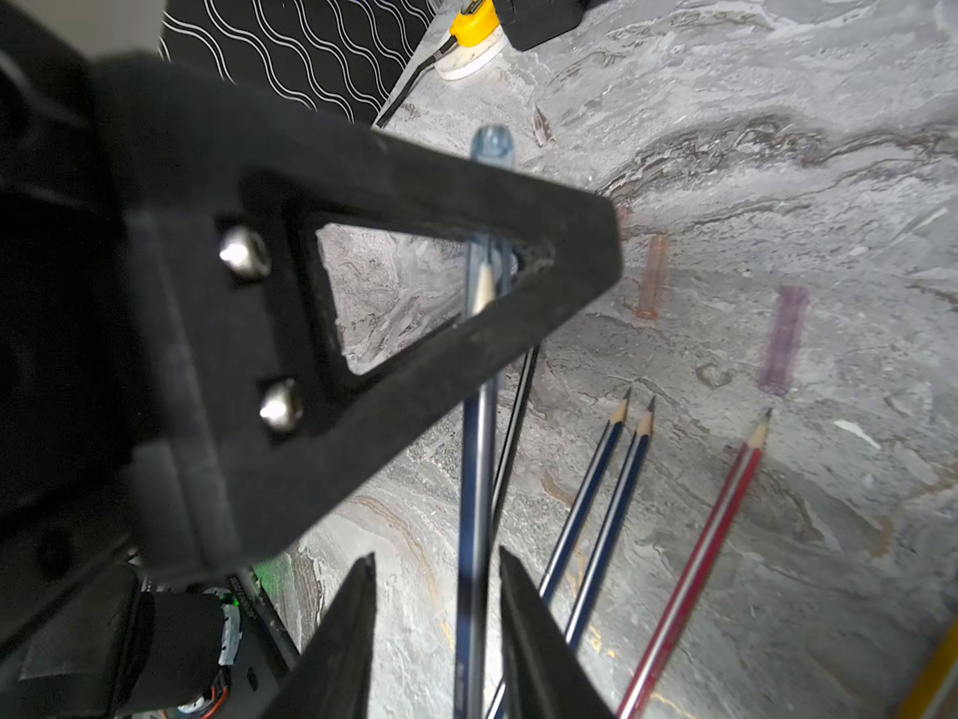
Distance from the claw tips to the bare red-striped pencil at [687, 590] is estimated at 5.0 in.
